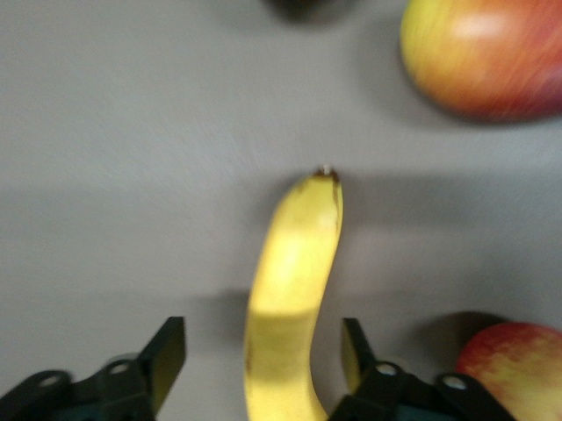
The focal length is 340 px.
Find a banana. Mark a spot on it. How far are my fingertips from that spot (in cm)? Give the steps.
Where the fingertips would meet: at (262, 342), depth ≈ 16.4 cm
Banana: at (293, 269), depth ≈ 17.1 cm
Forward = object depth - fingertip depth = 17.1 - 16.4 = 0.7 cm
Right of the fingertips ≈ 1.5 cm
Down from the fingertips ≈ -3.4 cm
Straight-line distance = √(forward² + right² + down²) = √(0.7² + 1.5² + (-3.4)²) = 3.8 cm
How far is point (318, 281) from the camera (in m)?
0.174
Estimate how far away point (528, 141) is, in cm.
18.3
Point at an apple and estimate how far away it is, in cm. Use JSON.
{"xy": [485, 57], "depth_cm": 13.8}
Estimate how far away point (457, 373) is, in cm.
10.7
